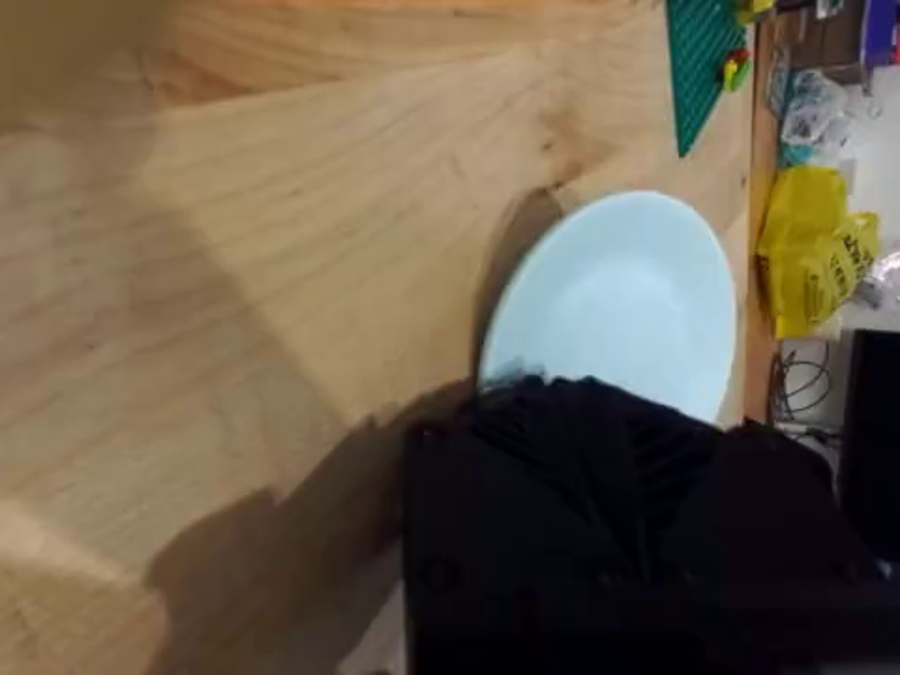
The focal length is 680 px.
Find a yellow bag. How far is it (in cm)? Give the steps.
Pixel: (816, 250)
Endpoints: (818, 167), (818, 323)
Apparent size = 323 - 167 = 156 px
True size ≈ 36.2 cm
Distance from the camera = focal length · true size / apparent size = 680 · 36.2 / 156 = 157.8 cm
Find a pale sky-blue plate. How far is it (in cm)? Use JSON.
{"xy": [615, 306], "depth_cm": 21.6}
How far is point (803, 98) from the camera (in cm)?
164.3
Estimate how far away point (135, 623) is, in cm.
11.1
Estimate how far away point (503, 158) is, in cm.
20.0
